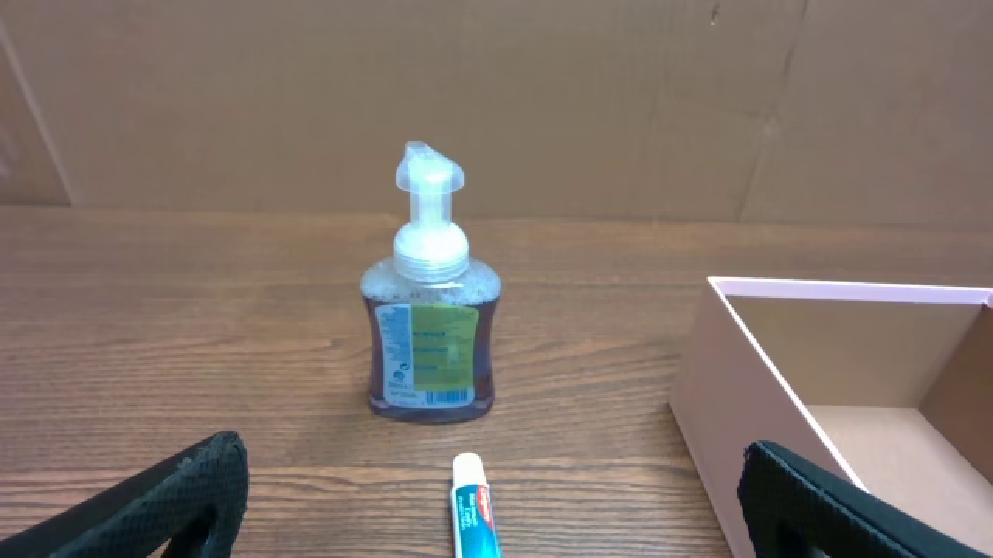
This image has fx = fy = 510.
Prompt: After the wrist spins the camera 180 degrees about its viewing axis, where does the box located at column 840, row 369 appear, left or right?
Response: left

Prompt: To get the box located at column 840, row 369 out of the picture by the shortest sideways route, do I slide it right or left?
Response: right

